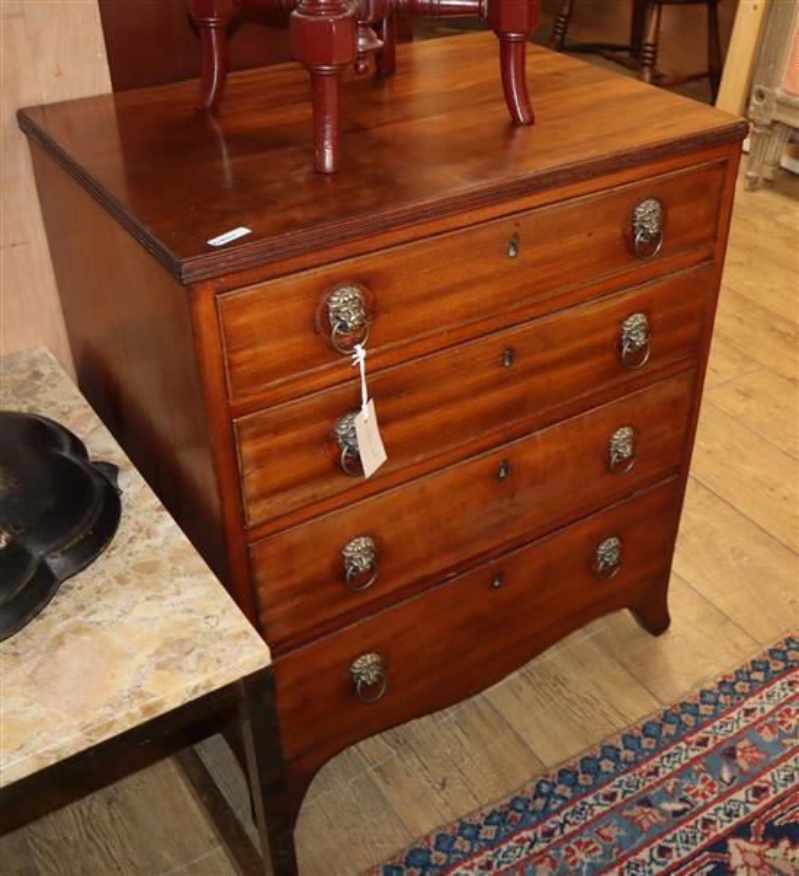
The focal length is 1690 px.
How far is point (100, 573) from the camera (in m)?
1.786
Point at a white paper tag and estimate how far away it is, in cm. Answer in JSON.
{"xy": [369, 440], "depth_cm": 183.8}
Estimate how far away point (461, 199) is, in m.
1.770
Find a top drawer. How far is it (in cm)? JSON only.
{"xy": [459, 281], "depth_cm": 183.3}
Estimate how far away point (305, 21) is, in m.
1.728
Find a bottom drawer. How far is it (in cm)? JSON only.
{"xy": [472, 626], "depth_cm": 216.0}
